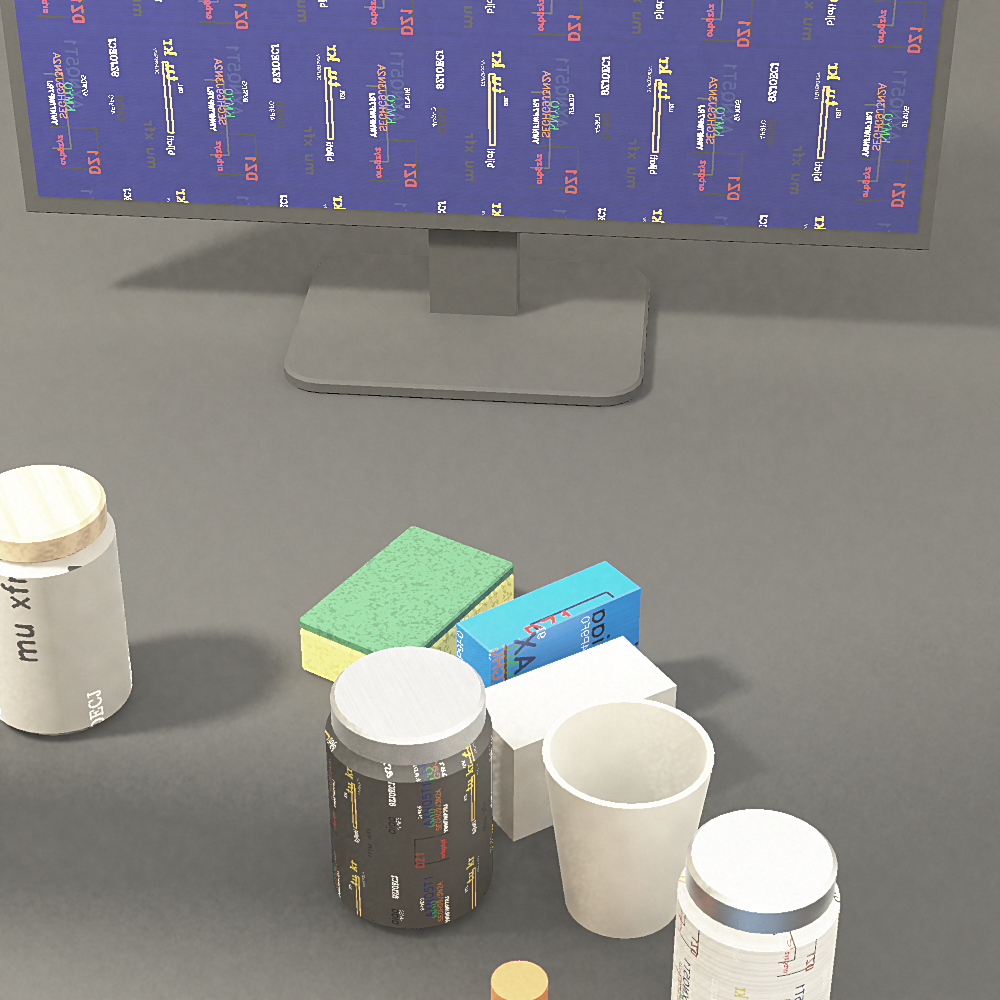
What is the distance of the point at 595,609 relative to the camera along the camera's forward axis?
1.076 m

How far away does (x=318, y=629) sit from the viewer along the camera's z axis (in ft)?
3.679

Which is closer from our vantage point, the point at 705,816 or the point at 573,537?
the point at 705,816

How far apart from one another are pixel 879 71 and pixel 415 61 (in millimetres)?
270

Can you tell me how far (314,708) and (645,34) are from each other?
454 millimetres

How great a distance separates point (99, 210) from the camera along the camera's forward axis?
1406 millimetres

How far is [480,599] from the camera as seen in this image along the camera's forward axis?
1146mm

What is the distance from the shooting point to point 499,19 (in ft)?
4.306

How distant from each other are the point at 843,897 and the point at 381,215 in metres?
0.566

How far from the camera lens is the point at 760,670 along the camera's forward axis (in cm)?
114.5

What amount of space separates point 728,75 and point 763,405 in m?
0.197

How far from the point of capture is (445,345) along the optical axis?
4.596 feet

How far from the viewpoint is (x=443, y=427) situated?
1.339 m

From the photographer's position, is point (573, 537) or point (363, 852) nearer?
point (363, 852)

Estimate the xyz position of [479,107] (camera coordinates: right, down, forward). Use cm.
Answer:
(-1.2, -23.3, 134.4)

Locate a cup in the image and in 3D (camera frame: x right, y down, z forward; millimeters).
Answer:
(622, 841), at (51, 143, 945)

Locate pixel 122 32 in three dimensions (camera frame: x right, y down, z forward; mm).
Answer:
(-223, -277, 1339)

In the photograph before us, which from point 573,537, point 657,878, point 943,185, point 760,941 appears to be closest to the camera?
point 760,941
